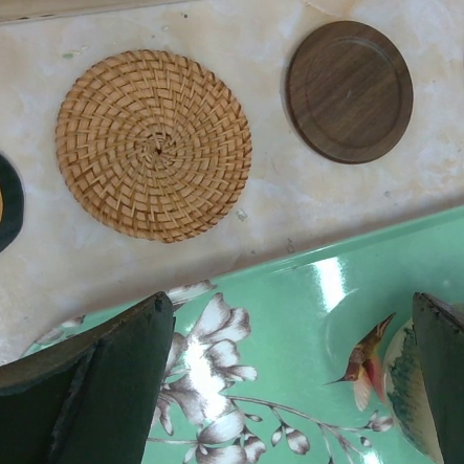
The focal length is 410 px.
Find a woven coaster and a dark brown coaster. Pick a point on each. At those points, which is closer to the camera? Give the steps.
Woven coaster: at (155, 146), depth ≈ 23.3 cm
Dark brown coaster: at (349, 88), depth ≈ 26.4 cm
Compare the depths: 23.3 < 26.4
Closer to the camera: woven coaster
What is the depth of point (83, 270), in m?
0.232
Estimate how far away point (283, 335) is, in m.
0.268
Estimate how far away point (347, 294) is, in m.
0.279
